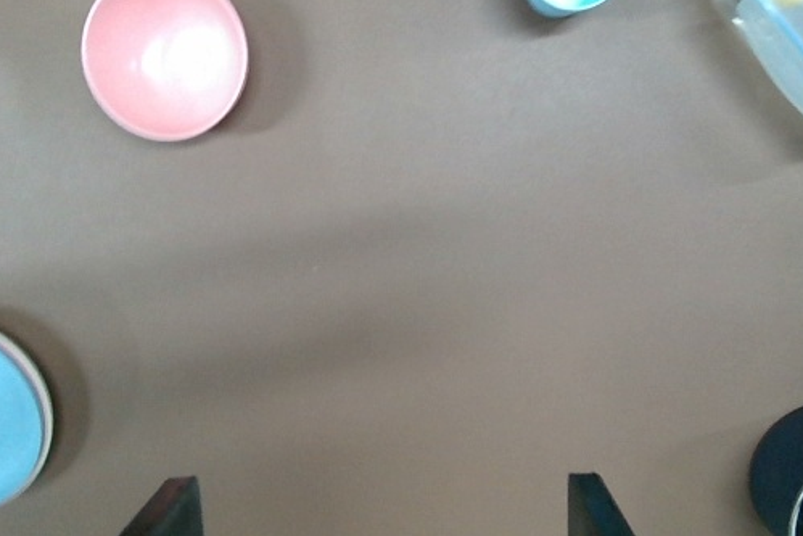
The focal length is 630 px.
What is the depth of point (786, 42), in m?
0.47
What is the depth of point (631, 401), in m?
0.60
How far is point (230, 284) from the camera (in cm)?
58.9
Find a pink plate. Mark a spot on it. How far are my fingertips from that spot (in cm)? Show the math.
Where the fingertips would meet: at (387, 483), depth ≈ 16.4 cm
Pink plate: at (164, 57), depth ≈ 54.0 cm
Forward = object depth − fingertip depth = 54.0 − 16.4 = 37.6 cm
Right of the fingertips ≈ -21.9 cm
Down from the fingertips ≈ -23.4 cm
Straight-line distance = √(forward² + right² + down²) = √(37.6² + (-21.9)² + (-23.4)²) = 49.4 cm
